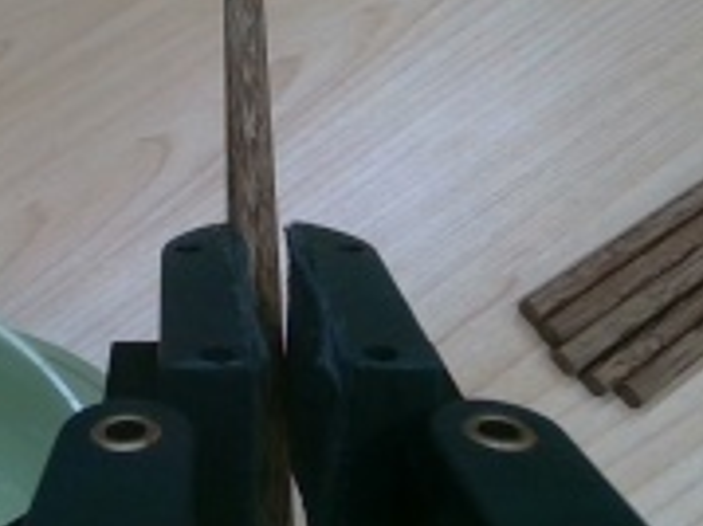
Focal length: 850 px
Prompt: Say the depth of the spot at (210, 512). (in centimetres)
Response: 7.7

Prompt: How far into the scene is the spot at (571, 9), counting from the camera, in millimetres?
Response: 286

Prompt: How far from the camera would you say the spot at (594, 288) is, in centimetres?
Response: 23.4

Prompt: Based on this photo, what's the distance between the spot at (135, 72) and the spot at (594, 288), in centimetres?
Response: 14.4

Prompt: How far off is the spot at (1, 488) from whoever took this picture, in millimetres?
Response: 174

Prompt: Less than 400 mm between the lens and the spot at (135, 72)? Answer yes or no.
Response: yes

